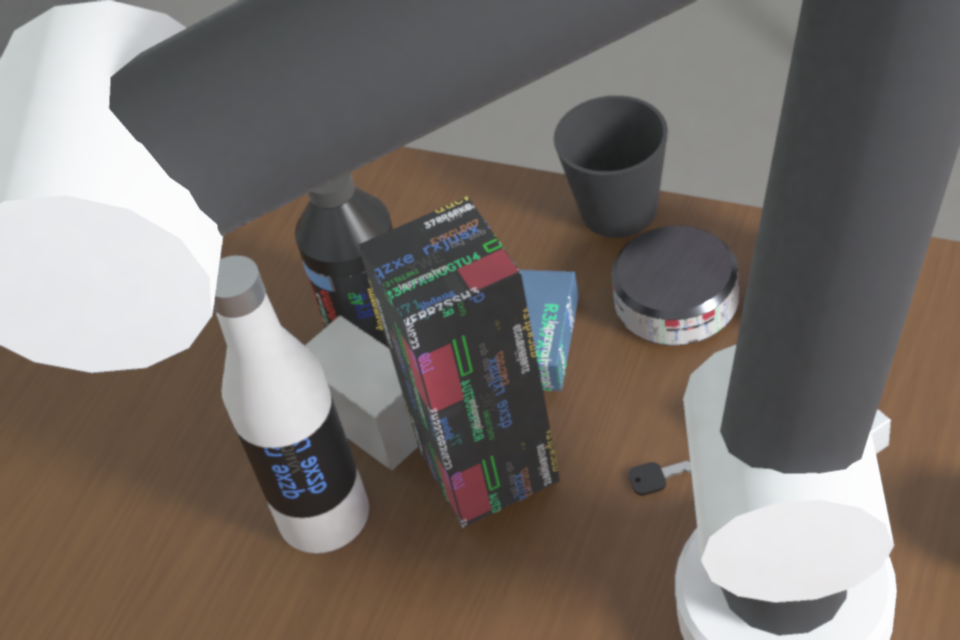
Taking depth into account, the box at x=365, y=391 and the cup at x=610, y=148 are 11 inches apart.
Straight-line distance, the can at x=675, y=285 to the bottle at x=286, y=418: 12 inches.
In this image, the depth of the cup at x=610, y=148 is roughly 46 inches.
The distance from the camera to the spot at pixel x=357, y=477 exceeds that to the spot at pixel x=774, y=293 by 12 inches.
